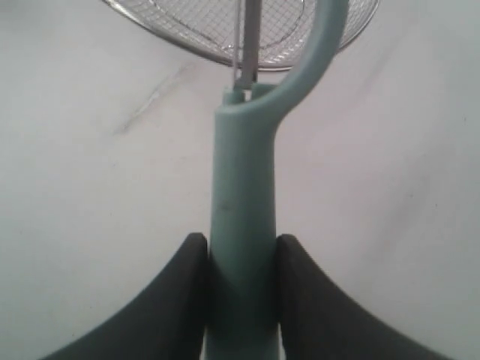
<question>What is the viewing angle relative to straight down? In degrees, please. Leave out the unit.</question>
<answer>11</answer>
